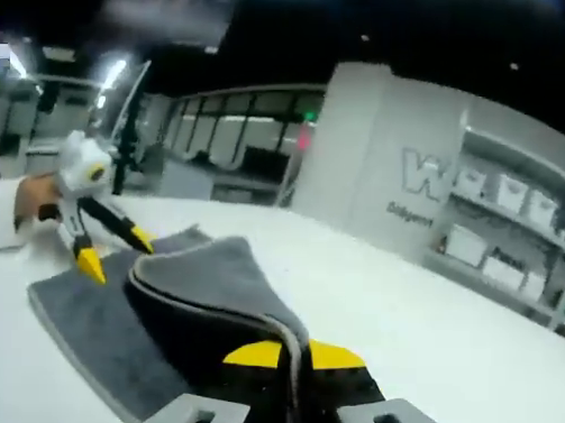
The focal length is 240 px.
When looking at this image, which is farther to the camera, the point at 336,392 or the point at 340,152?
the point at 340,152

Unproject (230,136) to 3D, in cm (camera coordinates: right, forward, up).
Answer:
(-106.7, 470.9, 157.2)

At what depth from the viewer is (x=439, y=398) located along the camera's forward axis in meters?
0.161

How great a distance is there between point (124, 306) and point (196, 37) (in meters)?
0.622

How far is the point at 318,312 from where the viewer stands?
31.6cm

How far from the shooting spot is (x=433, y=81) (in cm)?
210.0

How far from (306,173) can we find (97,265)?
2.729m

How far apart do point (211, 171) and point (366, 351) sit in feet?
7.473

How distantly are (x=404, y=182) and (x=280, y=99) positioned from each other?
2761 millimetres

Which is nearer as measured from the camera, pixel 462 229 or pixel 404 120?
pixel 462 229

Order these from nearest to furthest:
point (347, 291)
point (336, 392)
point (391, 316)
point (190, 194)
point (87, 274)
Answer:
point (336, 392) → point (87, 274) → point (391, 316) → point (347, 291) → point (190, 194)

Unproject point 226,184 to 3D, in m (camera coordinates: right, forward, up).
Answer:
(-0.557, 2.326, 0.273)

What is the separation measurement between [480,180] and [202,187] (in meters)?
2.549

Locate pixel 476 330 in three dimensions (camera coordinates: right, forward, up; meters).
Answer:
(0.425, 0.340, -0.249)

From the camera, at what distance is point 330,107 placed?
105.50 inches

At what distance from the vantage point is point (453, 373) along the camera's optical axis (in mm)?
206

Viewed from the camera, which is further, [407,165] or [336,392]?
[407,165]

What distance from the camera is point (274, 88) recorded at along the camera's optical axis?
393.9 centimetres

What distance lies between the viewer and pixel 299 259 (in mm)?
512

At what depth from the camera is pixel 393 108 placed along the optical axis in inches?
94.92

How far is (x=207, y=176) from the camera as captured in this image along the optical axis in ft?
7.180

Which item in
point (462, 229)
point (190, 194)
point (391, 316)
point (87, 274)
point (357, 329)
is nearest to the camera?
point (87, 274)

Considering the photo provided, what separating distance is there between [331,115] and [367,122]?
45.3 centimetres
